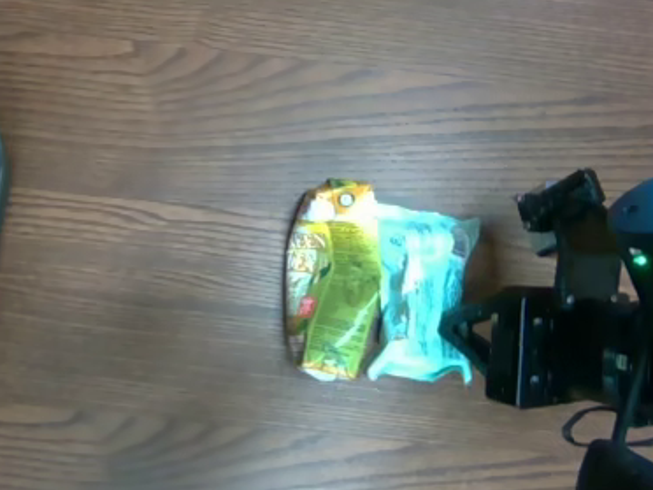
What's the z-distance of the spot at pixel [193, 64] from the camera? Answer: 0.439 m.
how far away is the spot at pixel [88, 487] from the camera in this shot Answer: 0.401 m.
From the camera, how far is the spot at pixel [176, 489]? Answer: 0.409 m.
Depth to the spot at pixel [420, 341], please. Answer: 0.408 m.
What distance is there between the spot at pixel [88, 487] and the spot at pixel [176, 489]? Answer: 0.066 m.
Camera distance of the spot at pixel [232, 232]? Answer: 0.432 m.
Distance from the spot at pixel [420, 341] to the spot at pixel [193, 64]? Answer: 0.270 m.
